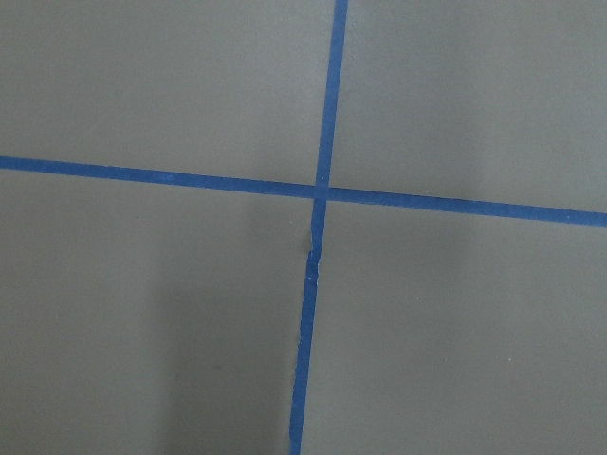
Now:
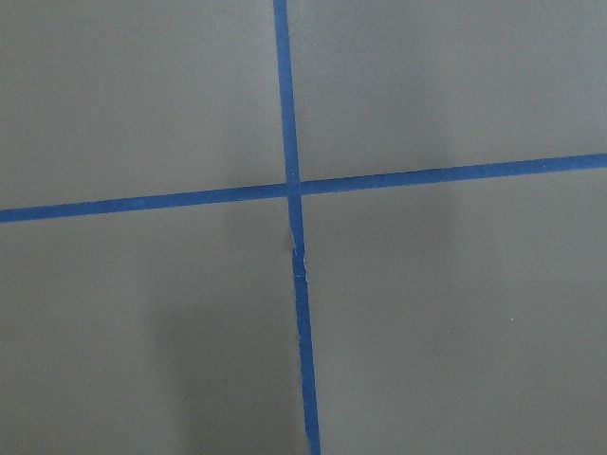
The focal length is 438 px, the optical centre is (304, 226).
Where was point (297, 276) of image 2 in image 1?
[308, 278]
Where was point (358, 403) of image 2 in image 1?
[344, 412]
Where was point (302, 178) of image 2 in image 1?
[331, 184]
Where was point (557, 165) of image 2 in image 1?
[580, 218]
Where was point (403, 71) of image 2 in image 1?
[449, 98]
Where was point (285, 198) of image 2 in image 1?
[311, 200]
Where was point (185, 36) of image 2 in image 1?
[242, 23]
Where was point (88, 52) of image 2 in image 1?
[144, 21]
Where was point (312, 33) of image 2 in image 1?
[367, 45]
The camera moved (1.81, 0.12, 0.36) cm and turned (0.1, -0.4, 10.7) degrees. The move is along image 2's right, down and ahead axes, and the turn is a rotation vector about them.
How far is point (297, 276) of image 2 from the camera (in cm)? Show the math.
In image 1: (308, 278)
Lens distortion: small
Corrected for the turn = (308, 278) rotated by (-0.1, 0.4, -10.7) degrees = (321, 277)
Shift in x = 321 - 297 = 24 px
Pixels from centre = 321 - 304 = 17 px
Depth = (focal length × move right - pixels from centre × move ahead) / shift = (438 × 1.81 - 17 × 0.36) / 24 = (792.78 - 6.12) / 24 = 786.66 / 24 = 32.8 cm
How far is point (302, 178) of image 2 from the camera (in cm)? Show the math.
In image 1: (331, 184)
Lens distortion: small
Corrected for the turn = (331, 184) rotated by (-0.1, 0.4, -10.7) degrees = (326, 180)
Shift in x = 326 - 302 = 24 px
Pixels from centre = 326 - 304 = 22 px
Depth = (focal length × move right - pixels from centre × move ahead) / shift = (438 × 1.81 - 22 × 0.36) / 24 = (792.78 - 7.92) / 24 = 784.86 / 24 = 32.7 cm
